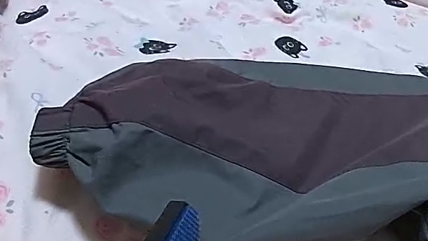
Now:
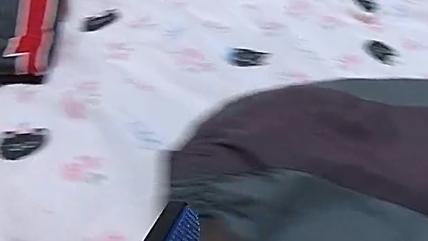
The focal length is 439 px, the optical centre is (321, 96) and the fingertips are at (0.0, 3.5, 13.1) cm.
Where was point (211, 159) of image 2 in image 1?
[73, 115]
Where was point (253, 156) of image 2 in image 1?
[108, 112]
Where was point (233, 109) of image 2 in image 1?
[110, 77]
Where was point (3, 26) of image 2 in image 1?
out of view
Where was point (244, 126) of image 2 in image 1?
[110, 87]
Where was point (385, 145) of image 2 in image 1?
[258, 118]
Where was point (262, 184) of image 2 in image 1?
[110, 136]
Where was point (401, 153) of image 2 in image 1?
[276, 127]
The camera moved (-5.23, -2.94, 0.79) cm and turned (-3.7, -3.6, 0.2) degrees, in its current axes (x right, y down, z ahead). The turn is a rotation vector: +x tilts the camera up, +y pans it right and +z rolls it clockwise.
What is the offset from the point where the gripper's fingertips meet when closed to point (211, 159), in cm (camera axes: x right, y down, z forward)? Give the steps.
In image 1: (73, 115)
Lens distortion: too large to triangulate
Depth by eye ~ 16.8 cm
Right of the camera = (x - centre x) * depth / focal length = (211 - 321) * 16.8 / 439 = -4.2 cm
Down from the camera = (y - centre y) * depth / focal length = (159 - 96) * 16.8 / 439 = 2.4 cm
Offset = (right, down, depth) - fingertips = (-4.2, 2.4, 16.8) - (0.0, 3.5, 13.1) = (-4.2, -1.1, 3.7) cm
Between the fingers? no
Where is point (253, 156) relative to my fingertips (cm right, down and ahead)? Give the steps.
In image 1: (108, 112)
Lens distortion: too large to triangulate
Depth by eye ~ 16.8 cm
Right of the camera = (x - centre x) * depth / focal length = (253 - 321) * 16.8 / 439 = -2.6 cm
Down from the camera = (y - centre y) * depth / focal length = (156 - 96) * 16.8 / 439 = 2.3 cm
Offset = (right, down, depth) - fingertips = (-2.6, 2.3, 16.8) - (0.0, 3.5, 13.1) = (-2.6, -1.2, 3.7) cm
Between the fingers? no
